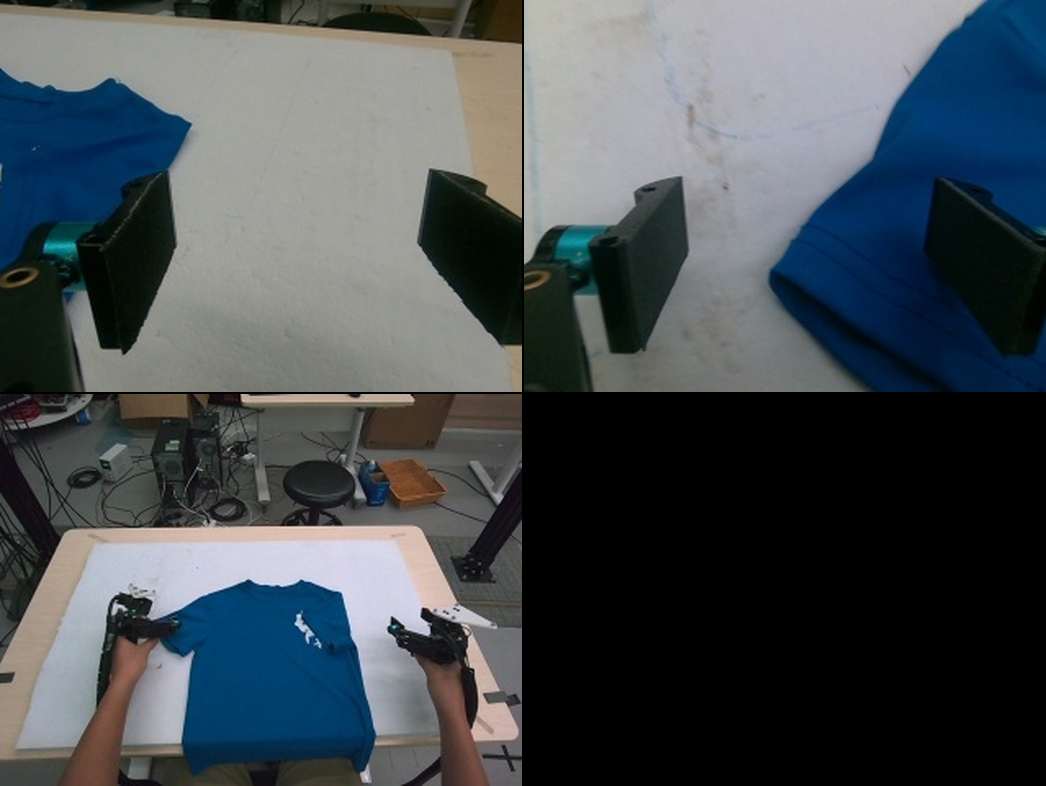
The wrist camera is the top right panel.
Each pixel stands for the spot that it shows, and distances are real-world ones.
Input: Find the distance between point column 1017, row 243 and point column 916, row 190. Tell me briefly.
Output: That's roughly 5.2 cm.
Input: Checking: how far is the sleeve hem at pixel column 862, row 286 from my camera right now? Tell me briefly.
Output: Its depth is about 10.2 cm.
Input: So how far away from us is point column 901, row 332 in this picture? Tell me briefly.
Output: Somewhere near 9.7 cm.
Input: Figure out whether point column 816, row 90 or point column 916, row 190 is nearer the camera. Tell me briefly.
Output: point column 916, row 190
